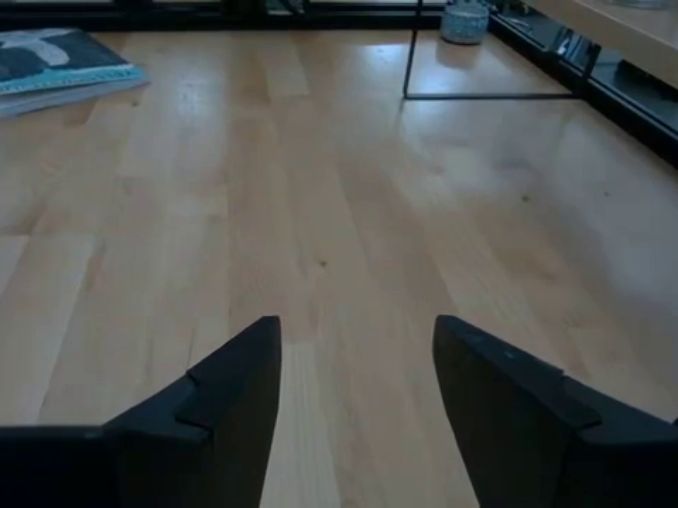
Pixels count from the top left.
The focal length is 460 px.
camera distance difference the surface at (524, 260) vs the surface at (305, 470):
11.5 cm.
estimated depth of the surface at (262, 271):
28.1 cm.
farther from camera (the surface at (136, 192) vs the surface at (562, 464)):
The surface at (136, 192).
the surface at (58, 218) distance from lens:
30.4 cm.
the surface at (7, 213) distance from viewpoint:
30.4 cm.
